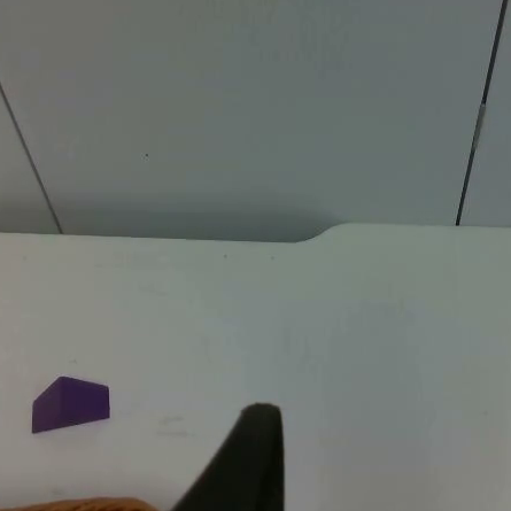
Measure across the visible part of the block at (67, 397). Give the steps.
Physical span ≈ 3.9 cm
Edges: (63, 377), (73, 425)
Apparent span = √((73 − 63)² + (425 − 377)²) = 49 px
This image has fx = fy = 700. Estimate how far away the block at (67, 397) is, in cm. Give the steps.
Distance = focal length × physical span / apparent span = 700 × 3.9 / 49 = 55.7 cm
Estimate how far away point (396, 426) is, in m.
0.548
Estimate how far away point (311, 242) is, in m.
0.681
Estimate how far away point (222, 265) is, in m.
0.663
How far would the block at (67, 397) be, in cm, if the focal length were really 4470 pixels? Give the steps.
Distance = focal length × physical span / apparent span = 4470 × 3.9 / 49 = 355.8 cm
